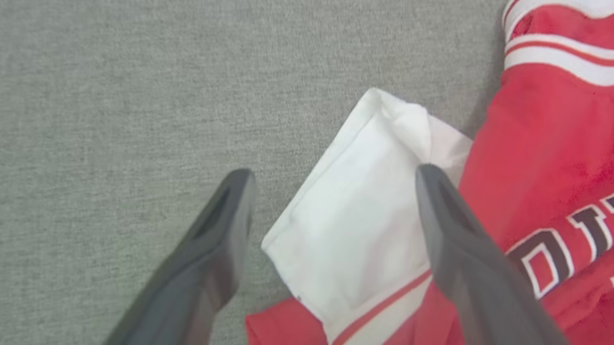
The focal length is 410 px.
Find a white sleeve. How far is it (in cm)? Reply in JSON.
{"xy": [344, 238], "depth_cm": 18.3}
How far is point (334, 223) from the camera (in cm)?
18.3
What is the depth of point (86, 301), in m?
0.16
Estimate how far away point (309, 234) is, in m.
0.18
